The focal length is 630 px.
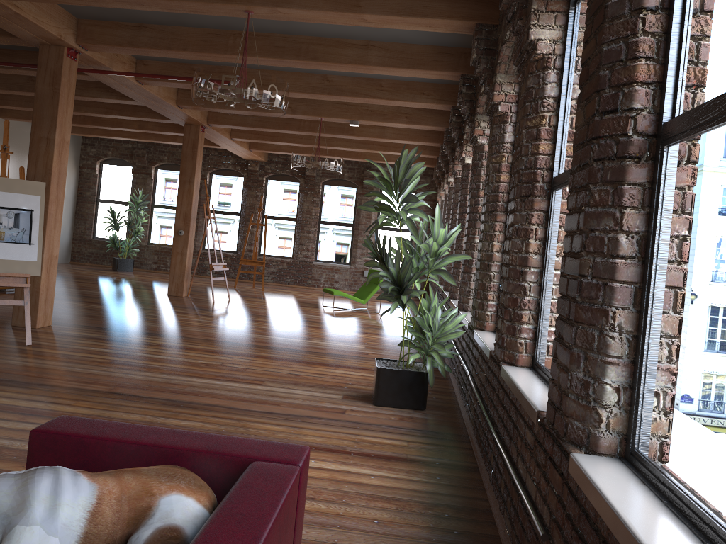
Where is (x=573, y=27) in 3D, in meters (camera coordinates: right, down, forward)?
(1.13, -1.15, 3.37)

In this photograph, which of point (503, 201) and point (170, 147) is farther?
point (170, 147)

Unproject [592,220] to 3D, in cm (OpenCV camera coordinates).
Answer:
(75, -7, 206)

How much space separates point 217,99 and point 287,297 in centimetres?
790

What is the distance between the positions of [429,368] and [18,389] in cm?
298

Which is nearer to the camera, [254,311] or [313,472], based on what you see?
[313,472]

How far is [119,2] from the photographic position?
5385mm

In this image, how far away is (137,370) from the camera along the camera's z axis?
5358mm

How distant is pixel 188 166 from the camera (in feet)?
36.7

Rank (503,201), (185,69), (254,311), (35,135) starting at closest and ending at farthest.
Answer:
(503,201) → (35,135) → (185,69) → (254,311)

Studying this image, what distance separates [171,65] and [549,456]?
7.43m

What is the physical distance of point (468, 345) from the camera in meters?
5.22

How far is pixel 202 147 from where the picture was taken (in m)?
11.4

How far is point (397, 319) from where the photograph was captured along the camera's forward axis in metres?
11.0

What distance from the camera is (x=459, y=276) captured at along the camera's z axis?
7812mm

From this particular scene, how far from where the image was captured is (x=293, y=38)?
21.7 feet

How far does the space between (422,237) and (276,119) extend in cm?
642

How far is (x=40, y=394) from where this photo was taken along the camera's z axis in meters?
4.37

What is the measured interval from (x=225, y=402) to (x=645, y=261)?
3.49 m

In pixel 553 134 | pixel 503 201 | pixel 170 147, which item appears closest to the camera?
pixel 553 134

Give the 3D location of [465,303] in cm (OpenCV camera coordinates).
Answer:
(104, 62, 639)

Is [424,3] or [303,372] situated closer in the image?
[424,3]

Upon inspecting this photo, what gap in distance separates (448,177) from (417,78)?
3129 mm
